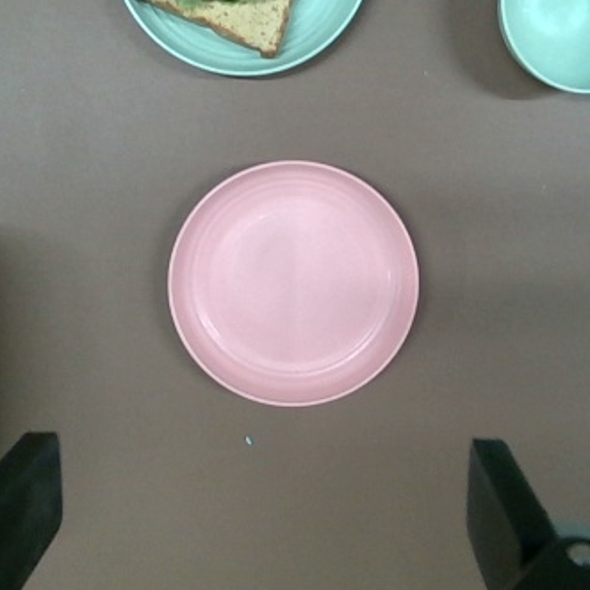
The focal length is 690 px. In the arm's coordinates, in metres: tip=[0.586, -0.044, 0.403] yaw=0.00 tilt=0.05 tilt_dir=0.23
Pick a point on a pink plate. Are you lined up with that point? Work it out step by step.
Pink plate: pixel (295, 277)
Where the gripper would land: (275, 253)
Offset right in the image ~ 0.016 m
Offset up in the image ~ -0.020 m
Image right, in the arm's axes = (cos(yaw), sin(yaw)) = (cos(0.00), sin(0.00)) = (1.000, 0.000)
Image up, in the arm's axes = (-sin(yaw), cos(yaw)) = (0.000, 1.000)
Move = offset right * image right + offset up * image up = 0.016 * (1.000, 0.000) + (-0.020) * (0.000, 1.000) = (0.016, -0.020) m
Goal = tip + move = (0.586, -0.044) + (0.016, -0.020) = (0.602, -0.064) m
Distance to move = sqrt(0.016**2 + (-0.020)**2) = 0.026 m
Lined up (within 0.02 m)? 0.026 >= 0.02, so no
